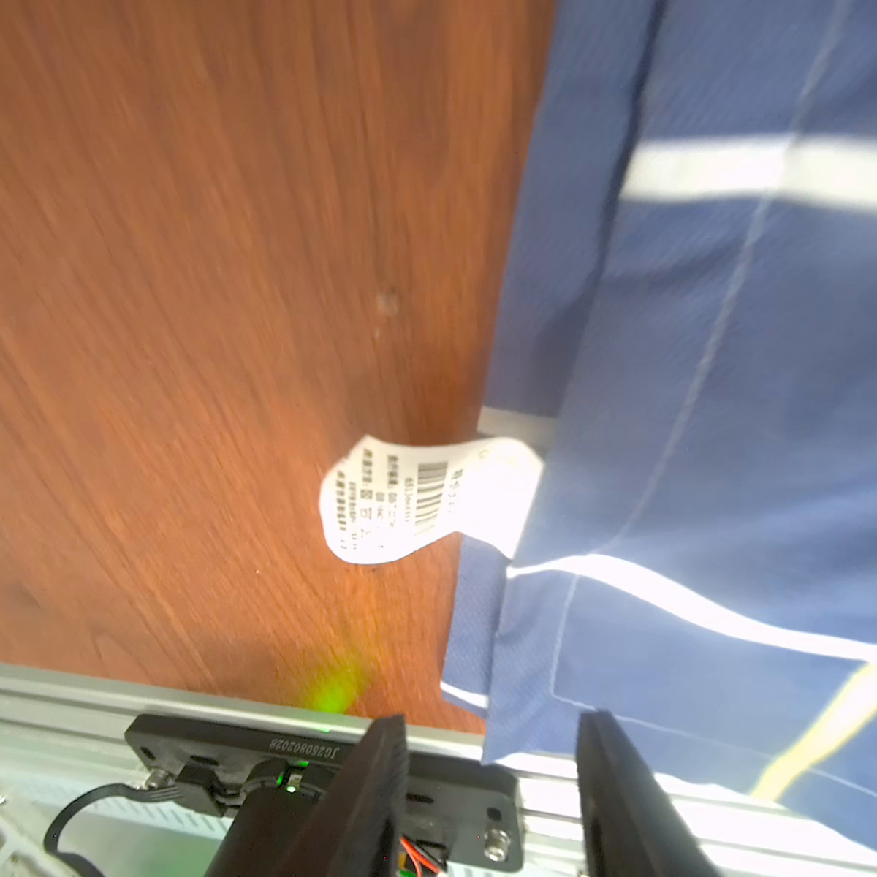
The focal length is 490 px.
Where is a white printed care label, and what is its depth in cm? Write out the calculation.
Pixel: (401, 495)
Edges: (320, 499), (530, 502)
Span in the image = √((530 - 320)² + (502 - 499)²) = 210 px
True span ≈ 5.7 cm
Distance = focal length · true span / span in the image = 490 · 5.7 / 210 = 13.3 cm
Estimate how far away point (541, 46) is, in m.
0.092
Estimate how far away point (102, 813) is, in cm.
25.0
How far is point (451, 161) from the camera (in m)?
0.105
